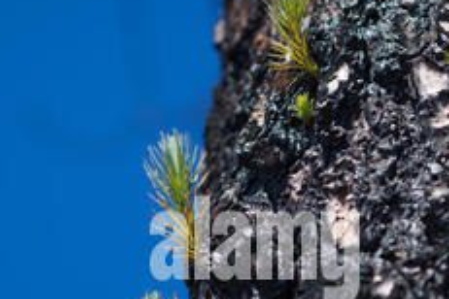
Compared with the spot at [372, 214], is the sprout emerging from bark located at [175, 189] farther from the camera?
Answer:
yes
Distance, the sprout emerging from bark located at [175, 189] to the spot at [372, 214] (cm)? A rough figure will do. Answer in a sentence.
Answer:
The real-world distance between the sprout emerging from bark located at [175, 189] and the spot at [372, 214] is approximately 23 centimetres.
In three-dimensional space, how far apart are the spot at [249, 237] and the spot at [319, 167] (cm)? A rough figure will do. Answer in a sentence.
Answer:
Taking depth into account, the spot at [249, 237] and the spot at [319, 167] are 8 centimetres apart.
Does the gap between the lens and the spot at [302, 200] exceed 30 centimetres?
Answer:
yes
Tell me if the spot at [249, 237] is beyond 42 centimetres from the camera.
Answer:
yes
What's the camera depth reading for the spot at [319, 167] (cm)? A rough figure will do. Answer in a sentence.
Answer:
The range from the camera to the spot at [319, 167] is 74 centimetres.
